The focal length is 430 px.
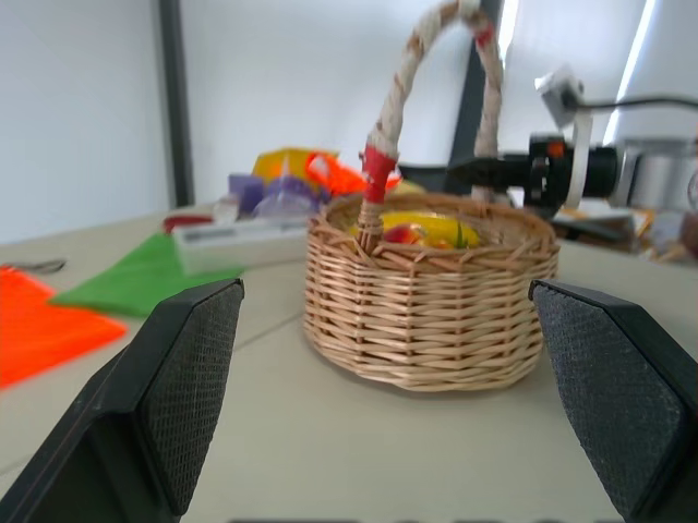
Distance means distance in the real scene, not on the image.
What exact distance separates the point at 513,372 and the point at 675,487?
0.256 m

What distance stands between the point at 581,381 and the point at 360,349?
218mm

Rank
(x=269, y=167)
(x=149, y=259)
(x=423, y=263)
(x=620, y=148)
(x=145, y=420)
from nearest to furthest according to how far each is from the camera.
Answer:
(x=145, y=420) < (x=423, y=263) < (x=620, y=148) < (x=149, y=259) < (x=269, y=167)

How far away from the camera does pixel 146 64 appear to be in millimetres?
833

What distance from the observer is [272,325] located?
0.379 metres

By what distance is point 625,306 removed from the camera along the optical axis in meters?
0.075

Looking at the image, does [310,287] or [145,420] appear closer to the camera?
[145,420]

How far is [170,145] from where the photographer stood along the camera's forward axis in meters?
0.910

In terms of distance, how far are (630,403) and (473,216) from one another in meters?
0.354

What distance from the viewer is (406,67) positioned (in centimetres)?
23.1

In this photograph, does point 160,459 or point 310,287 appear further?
point 310,287

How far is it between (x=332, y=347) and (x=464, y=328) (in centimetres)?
9.6

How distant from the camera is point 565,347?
89mm

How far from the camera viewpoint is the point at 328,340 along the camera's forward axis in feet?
1.032

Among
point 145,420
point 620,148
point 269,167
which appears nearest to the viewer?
point 145,420

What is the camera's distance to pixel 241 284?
10.1 cm

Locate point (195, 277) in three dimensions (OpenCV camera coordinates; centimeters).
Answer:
(-16.4, 1.7, 46.6)

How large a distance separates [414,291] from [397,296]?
1.2cm

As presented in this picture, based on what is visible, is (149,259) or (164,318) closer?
(164,318)

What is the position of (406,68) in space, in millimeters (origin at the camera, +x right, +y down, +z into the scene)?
(31, -103, 231)

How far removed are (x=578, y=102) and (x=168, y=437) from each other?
39.9 cm

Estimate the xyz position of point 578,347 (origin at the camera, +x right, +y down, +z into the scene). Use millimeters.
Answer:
(44, 17, 83)

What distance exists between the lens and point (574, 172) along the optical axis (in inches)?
13.71
